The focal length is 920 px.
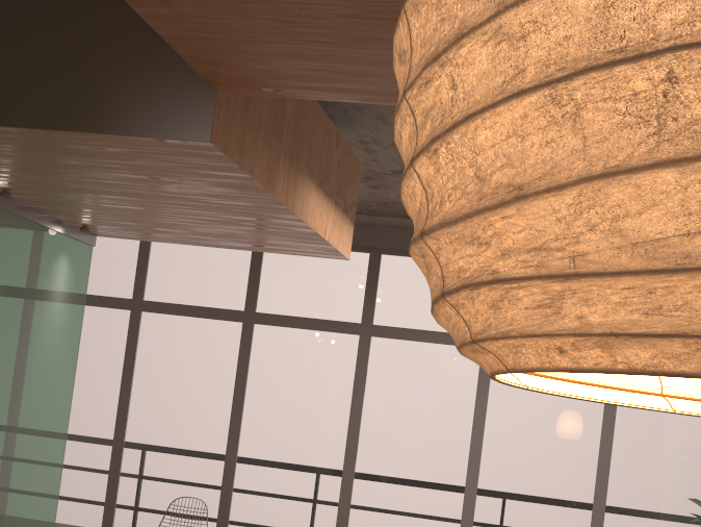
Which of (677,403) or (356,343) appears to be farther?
(356,343)

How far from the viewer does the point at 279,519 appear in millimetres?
7481

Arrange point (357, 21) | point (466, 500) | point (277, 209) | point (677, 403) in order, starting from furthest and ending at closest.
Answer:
1. point (466, 500)
2. point (277, 209)
3. point (357, 21)
4. point (677, 403)

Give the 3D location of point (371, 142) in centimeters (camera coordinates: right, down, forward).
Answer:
(14, -73, 576)

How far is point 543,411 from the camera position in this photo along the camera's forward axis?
7162 mm

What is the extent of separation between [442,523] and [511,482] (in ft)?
2.12

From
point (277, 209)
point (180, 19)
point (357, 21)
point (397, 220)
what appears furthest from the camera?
point (397, 220)

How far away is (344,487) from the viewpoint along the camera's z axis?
7397mm

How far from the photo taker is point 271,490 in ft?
24.7

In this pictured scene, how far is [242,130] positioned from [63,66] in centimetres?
66

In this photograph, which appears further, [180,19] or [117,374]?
[117,374]

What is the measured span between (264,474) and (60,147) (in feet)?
14.6

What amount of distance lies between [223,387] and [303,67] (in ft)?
17.0

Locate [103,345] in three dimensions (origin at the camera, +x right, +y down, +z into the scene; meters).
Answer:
(-2.14, 0.72, 8.11)

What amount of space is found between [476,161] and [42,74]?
137 inches

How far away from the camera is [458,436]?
23.9ft

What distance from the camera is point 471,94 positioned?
0.97 ft

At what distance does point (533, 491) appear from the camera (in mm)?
7064

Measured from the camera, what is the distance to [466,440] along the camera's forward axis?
7.26m

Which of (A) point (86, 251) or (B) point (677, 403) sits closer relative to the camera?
(B) point (677, 403)

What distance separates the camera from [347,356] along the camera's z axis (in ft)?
25.0

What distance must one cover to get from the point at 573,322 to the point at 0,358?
503 cm

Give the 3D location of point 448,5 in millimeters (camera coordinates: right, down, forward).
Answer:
(33, -83, 311)
